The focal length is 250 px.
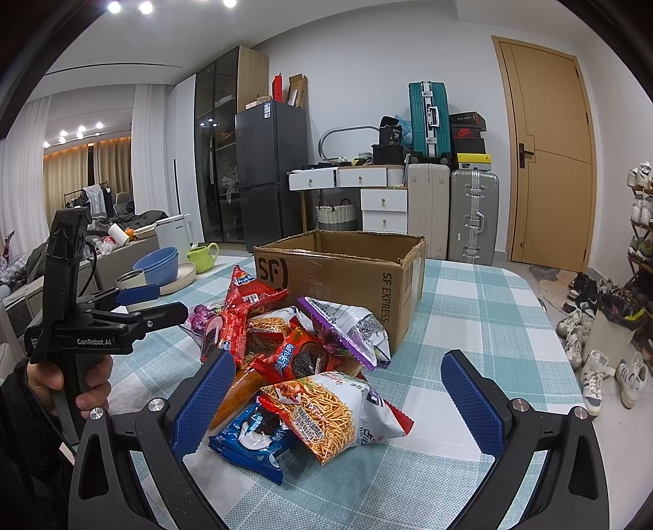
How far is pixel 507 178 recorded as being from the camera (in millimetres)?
2211

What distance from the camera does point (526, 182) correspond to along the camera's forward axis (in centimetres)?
213.0

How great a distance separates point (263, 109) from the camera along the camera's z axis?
2238 millimetres

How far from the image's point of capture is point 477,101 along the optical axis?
6.524ft

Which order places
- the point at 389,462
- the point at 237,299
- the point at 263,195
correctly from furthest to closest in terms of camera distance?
the point at 263,195 > the point at 237,299 > the point at 389,462

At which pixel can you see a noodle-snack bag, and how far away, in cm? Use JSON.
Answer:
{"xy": [327, 412], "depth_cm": 15.3}

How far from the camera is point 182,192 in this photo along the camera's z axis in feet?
10.870

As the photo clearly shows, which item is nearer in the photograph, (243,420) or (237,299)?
(243,420)

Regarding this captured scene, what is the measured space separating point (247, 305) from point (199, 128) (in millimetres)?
4100

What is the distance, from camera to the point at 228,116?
2636 millimetres

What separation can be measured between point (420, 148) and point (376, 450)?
7.546 ft

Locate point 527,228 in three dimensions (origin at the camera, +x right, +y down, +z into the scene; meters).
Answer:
(2.221, -0.625, 2.288)

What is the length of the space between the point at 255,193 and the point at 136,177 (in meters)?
2.353

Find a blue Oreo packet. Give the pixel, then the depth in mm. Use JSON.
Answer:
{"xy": [255, 440], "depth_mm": 159}

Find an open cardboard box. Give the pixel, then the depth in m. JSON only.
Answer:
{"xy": [339, 269], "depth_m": 0.297}

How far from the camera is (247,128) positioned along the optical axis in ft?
7.927

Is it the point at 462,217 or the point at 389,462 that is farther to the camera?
the point at 462,217

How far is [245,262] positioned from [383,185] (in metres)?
1.758

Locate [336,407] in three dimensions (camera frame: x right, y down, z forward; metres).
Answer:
(-0.001, 0.086, 0.156)

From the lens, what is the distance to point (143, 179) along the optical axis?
289.1 centimetres
